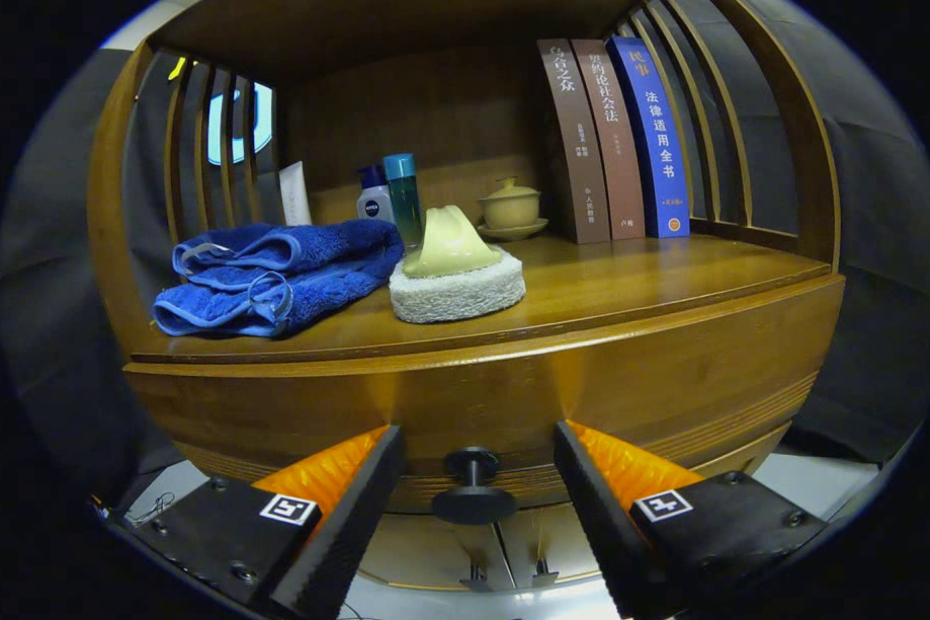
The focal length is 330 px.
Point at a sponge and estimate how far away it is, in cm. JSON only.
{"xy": [474, 293], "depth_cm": 15.3}
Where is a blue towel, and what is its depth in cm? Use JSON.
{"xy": [271, 275], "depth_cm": 16.7}
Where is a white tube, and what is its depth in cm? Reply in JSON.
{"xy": [289, 176], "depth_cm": 36.2}
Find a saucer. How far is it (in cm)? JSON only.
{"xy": [518, 232], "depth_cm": 37.1}
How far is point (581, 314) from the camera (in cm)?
14.0
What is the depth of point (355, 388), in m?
0.123
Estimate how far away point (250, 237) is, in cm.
25.3
